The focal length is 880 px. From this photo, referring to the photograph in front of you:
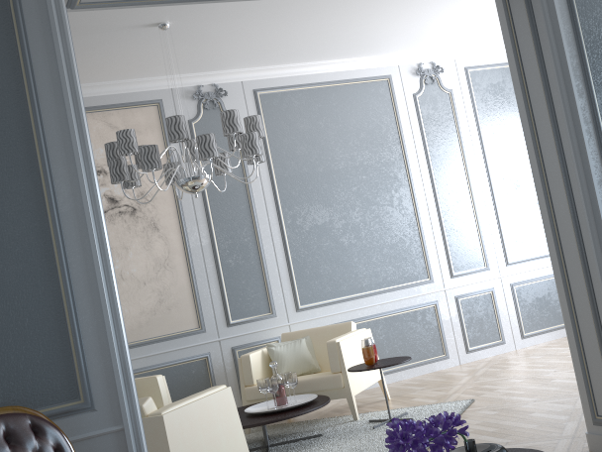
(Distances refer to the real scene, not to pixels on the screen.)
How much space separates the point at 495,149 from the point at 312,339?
8.78 ft

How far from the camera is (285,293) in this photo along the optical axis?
706 cm

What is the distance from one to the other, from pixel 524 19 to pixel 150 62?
3242mm

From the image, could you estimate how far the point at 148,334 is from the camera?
21.7 feet

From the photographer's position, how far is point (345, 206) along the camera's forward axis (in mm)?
7341

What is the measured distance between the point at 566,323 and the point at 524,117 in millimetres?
963

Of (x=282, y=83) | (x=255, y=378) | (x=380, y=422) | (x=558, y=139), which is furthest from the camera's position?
(x=282, y=83)

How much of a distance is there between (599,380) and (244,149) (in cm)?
247

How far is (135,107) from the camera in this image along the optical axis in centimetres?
680

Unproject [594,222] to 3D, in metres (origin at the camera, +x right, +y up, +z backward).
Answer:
(1.26, 0.02, -3.74)

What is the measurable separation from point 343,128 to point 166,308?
213 centimetres

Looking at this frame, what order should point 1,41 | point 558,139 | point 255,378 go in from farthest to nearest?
point 255,378 → point 558,139 → point 1,41

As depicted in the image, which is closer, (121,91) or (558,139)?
(558,139)

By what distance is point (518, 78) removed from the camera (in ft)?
13.2

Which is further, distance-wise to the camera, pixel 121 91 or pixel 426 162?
pixel 426 162

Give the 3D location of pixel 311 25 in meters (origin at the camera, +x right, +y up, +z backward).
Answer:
(0.07, 1.42, -6.20)

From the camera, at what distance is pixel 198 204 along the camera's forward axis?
6886 millimetres

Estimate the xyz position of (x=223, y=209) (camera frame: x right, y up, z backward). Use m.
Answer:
(-0.61, 0.13, -6.95)

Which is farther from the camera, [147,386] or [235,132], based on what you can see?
[147,386]

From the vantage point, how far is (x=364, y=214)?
24.3ft

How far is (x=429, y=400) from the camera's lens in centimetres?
610

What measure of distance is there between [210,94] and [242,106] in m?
0.28

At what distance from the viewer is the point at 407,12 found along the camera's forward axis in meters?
6.35
